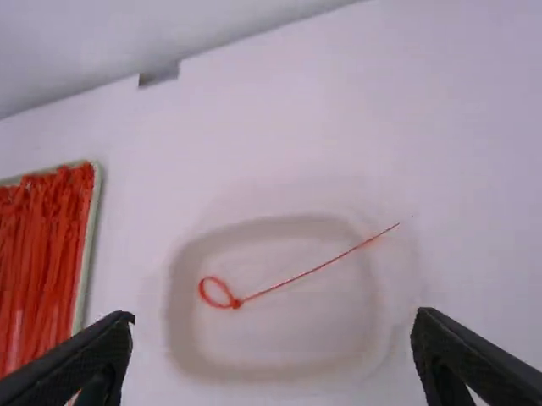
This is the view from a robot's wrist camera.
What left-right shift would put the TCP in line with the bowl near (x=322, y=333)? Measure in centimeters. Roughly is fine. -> right: 4
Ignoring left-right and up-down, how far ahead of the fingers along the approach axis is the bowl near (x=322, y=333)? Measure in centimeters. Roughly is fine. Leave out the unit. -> 14
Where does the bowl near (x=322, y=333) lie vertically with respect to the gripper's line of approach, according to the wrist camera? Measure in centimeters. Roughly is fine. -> down: 15
